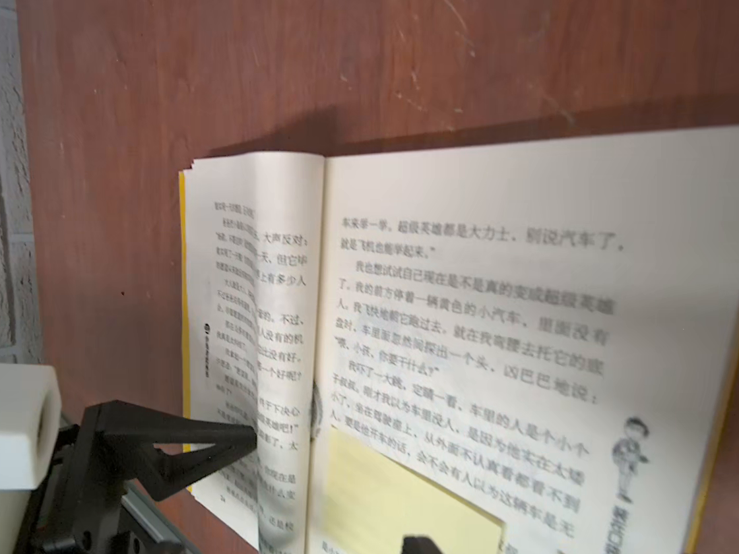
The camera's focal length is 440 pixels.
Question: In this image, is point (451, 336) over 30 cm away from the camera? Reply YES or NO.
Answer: NO

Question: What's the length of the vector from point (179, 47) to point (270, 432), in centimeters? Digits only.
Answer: 22.7

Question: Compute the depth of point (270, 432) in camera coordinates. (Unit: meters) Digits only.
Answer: 0.199

